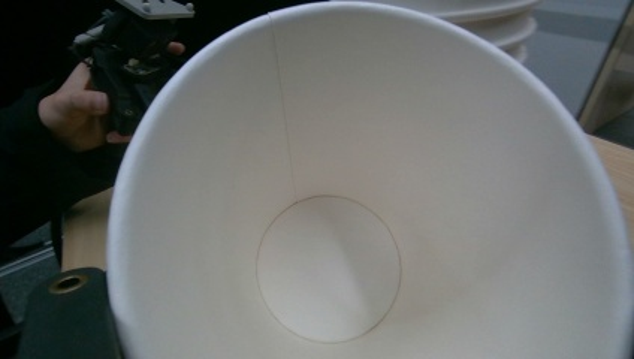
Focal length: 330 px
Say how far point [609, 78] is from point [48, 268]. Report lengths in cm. 211.9 centimetres
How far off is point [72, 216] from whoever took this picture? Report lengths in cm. 37.8 centimetres
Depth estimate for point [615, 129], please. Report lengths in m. 1.468 metres
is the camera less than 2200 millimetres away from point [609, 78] yes
